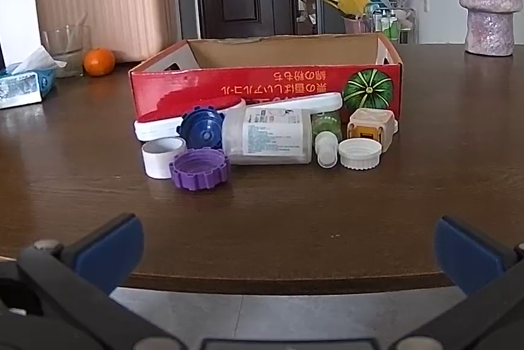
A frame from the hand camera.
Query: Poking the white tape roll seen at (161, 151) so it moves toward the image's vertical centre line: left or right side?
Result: left
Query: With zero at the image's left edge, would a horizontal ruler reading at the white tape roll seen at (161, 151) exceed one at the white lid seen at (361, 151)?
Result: no
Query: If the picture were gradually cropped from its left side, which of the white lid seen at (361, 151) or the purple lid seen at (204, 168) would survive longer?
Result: the white lid
